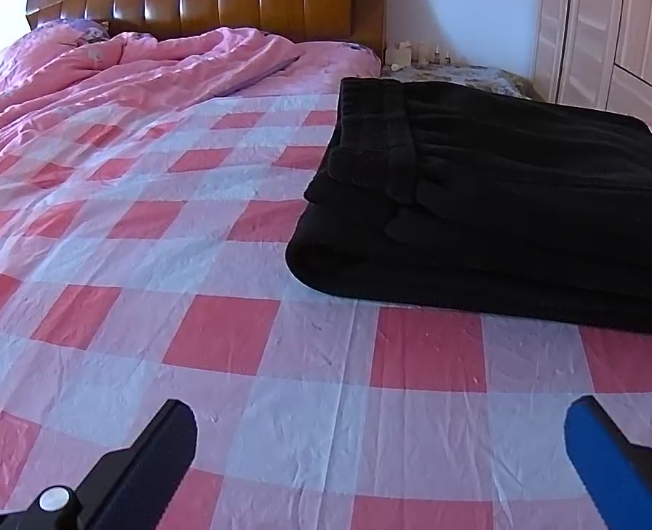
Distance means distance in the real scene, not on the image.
The vector from the spot at column 69, row 13 to the spot at column 65, row 29 has a length of 35.8 centimetres.
Relative to the camera, the spot at column 605, row 458 sits at a depth of 7.9 centimetres.
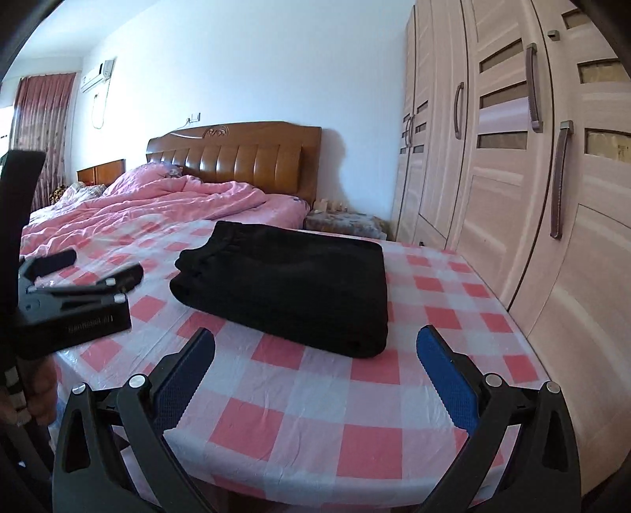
The vector from the spot at column 317, row 249 to the spot at column 411, row 223 has a length of 93.8 centimetres.
Relative to the camera, the spot at column 411, row 223 sits at a depth of 119.9 centimetres.
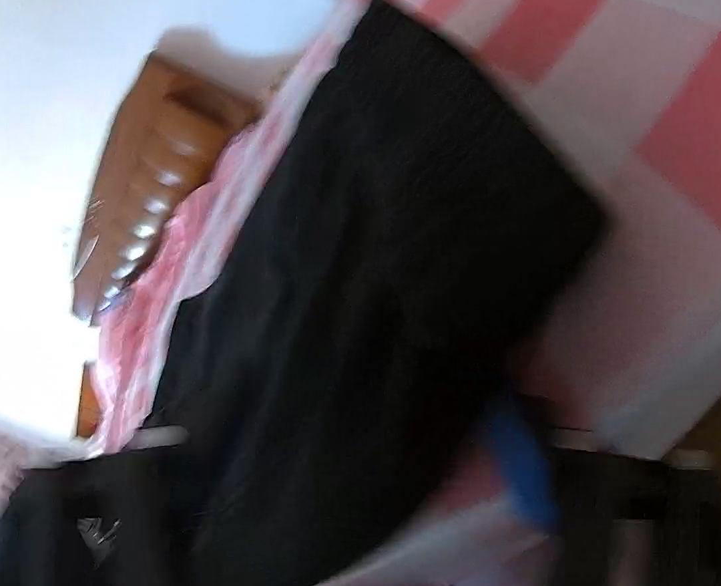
The vector from the spot at column 136, row 401 to the spot at column 135, row 175 has a length of 128.2 centimetres.
Relative to the camera, the spot at column 283, row 65 sits at a depth of 164.1 centimetres.
